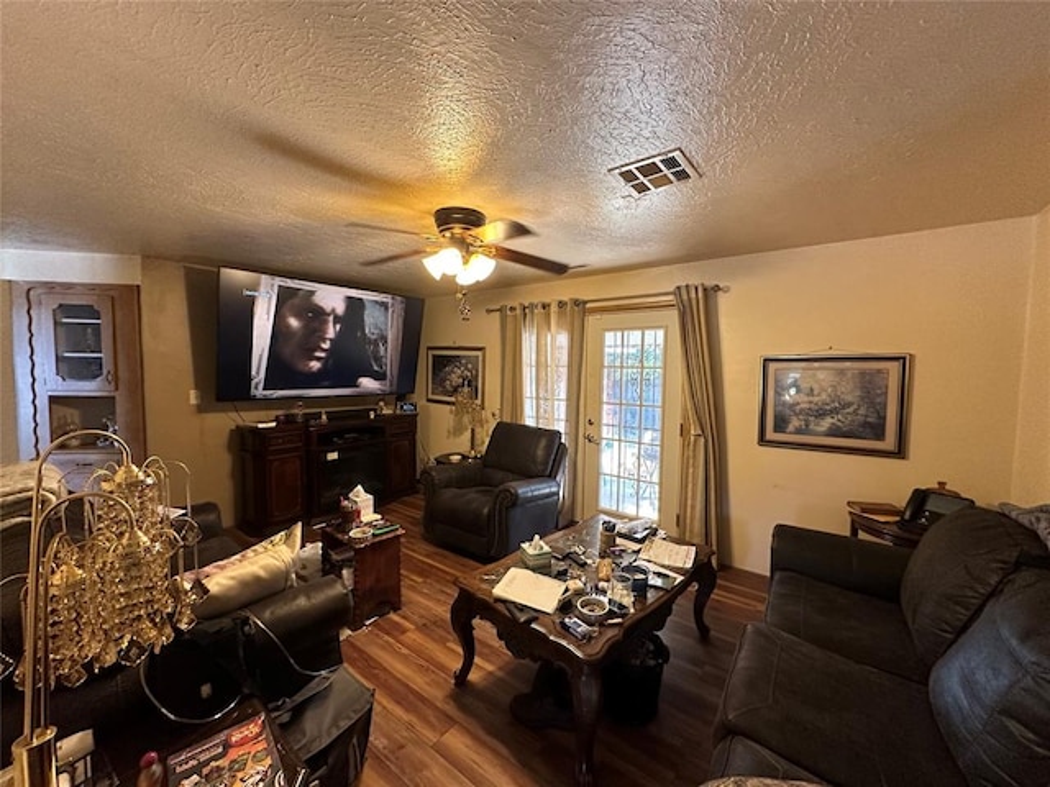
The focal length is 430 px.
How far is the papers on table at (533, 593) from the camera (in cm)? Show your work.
Edges: (499, 580), (561, 599)
True size parallel to the image plane ~ 28.0 cm
Size in pixels = sqrt((561 - 499)**2 + (599 - 580)**2) = 65 px
Distance = focal length * true size / size in pixels = 430 * 28.0 / 65 = 185.2 cm
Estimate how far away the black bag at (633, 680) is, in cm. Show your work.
Edges: (651, 634), (632, 726)
True size parallel to the image plane ~ 40.0 cm
Size in pixels = sqrt((651 - 632)**2 + (726 - 634)**2) = 94 px
Distance = focal length * true size / size in pixels = 430 * 40.0 / 94 = 183.0 cm
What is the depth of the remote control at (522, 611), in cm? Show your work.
Edges: (502, 603), (536, 619)
True size parallel to the image plane ~ 15.3 cm
Size in pixels = sqrt((536 - 502)**2 + (619 - 603)**2) = 38 px
Distance = focal length * true size / size in pixels = 430 * 15.3 / 38 = 173.1 cm
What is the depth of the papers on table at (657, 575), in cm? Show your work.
Edges: (632, 564), (682, 580)
True size parallel to the image plane ~ 24.8 cm
Size in pixels = sqrt((682 - 632)**2 + (580 - 564)**2) = 52 px
Distance = focal length * true size / size in pixels = 430 * 24.8 / 52 = 205.1 cm
